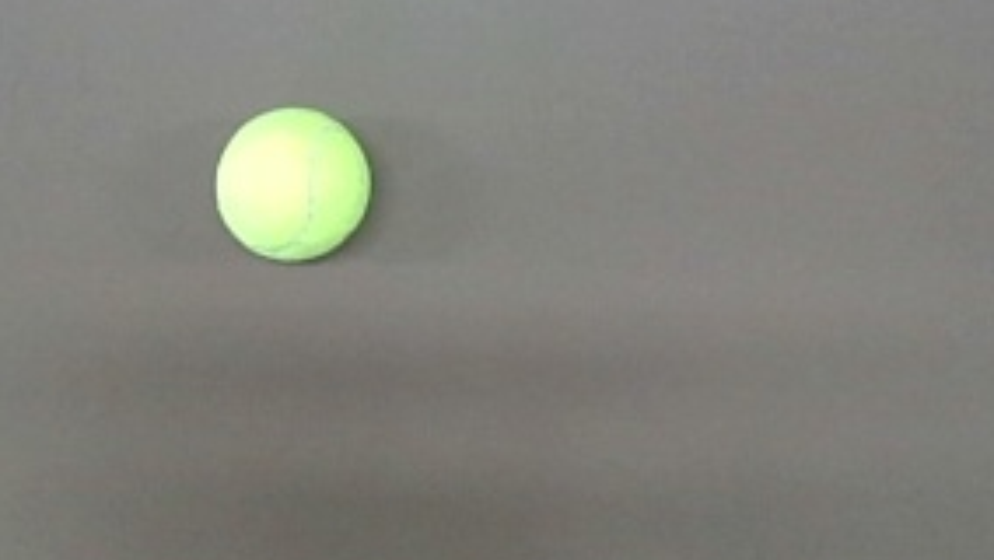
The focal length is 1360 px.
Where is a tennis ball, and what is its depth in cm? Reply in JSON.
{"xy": [288, 173], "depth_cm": 56.9}
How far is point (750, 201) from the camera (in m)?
0.620
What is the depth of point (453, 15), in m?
0.616
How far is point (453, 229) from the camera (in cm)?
62.3
